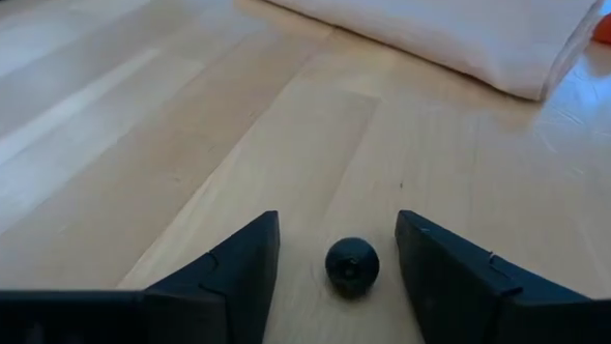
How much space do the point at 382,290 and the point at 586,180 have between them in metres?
0.099

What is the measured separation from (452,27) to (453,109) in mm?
69

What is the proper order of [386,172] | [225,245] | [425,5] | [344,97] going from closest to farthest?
[225,245], [386,172], [344,97], [425,5]

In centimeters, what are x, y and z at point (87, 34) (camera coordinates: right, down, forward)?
(-13.6, -8.6, 20.6)

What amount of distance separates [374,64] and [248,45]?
77 mm

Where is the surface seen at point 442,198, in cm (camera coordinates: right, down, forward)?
(5.0, 1.0, 12.3)

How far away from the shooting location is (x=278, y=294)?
0.315ft

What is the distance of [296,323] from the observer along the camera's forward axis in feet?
0.296

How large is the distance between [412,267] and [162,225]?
0.261ft

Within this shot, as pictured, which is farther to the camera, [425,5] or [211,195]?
[425,5]

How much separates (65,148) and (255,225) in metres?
0.097

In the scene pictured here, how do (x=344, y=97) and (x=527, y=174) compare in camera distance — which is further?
(x=344, y=97)

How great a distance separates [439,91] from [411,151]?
0.169 feet

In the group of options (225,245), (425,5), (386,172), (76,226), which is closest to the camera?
(225,245)

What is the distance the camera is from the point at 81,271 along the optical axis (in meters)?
0.098

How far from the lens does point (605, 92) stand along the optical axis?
0.176 meters

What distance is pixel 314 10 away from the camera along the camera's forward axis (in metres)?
0.226

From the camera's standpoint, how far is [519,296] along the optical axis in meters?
0.057

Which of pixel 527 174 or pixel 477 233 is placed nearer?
pixel 477 233

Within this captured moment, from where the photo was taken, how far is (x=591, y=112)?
0.163m

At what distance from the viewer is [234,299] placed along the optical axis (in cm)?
6.3

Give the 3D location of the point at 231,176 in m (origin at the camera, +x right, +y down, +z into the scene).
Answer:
(-0.028, 0.002, 0.127)

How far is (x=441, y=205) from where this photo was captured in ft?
0.396
